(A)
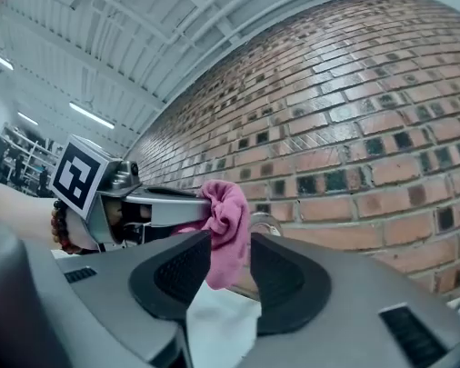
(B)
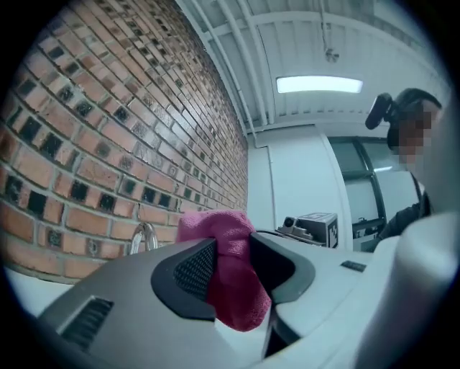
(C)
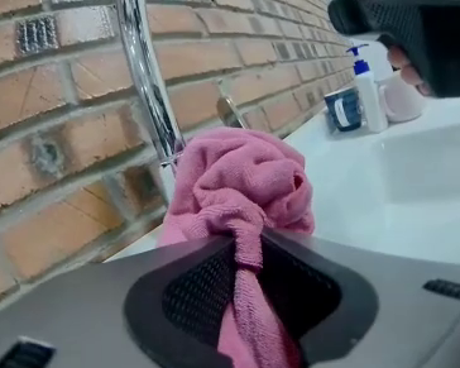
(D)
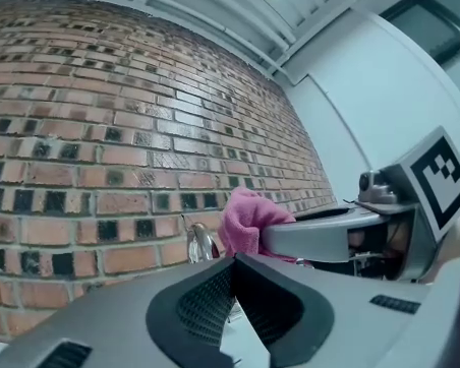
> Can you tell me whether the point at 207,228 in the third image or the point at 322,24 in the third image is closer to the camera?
The point at 207,228 in the third image, it seems.
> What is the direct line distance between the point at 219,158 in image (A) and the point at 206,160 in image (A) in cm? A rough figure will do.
Estimated: 9 cm.
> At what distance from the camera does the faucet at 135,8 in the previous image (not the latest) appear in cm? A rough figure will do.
It's roughly 9 cm from the lens.
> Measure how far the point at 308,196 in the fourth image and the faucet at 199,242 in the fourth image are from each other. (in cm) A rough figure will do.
About 85 cm.
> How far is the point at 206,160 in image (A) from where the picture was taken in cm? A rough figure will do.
Its depth is about 60 cm.
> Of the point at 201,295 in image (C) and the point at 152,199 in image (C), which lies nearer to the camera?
The point at 201,295 in image (C) is closer to the camera.
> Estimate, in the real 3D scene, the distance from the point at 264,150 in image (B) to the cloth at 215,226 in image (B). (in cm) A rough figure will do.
The distance is about 195 cm.
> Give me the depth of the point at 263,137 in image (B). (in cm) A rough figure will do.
About 194 cm from the camera.
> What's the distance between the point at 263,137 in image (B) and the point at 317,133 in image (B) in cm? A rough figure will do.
Close to 104 cm.
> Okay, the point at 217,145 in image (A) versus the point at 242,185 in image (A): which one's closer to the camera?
The point at 242,185 in image (A), I think.
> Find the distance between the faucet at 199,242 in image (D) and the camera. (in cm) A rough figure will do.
It's roughly 20 cm from the lens.
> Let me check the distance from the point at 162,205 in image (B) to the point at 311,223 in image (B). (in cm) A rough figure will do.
approx 43 cm
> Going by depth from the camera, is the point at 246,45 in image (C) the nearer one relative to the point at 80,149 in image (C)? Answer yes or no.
no
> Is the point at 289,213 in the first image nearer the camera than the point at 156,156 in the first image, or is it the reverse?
That would be the point at 289,213 in the first image.
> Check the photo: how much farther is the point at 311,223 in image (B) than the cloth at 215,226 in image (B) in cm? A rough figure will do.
I'd say 4 cm.
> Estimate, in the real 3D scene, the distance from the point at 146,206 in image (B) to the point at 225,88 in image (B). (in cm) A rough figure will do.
~141 cm
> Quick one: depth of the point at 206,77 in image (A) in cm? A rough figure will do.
Depth: 106 cm.
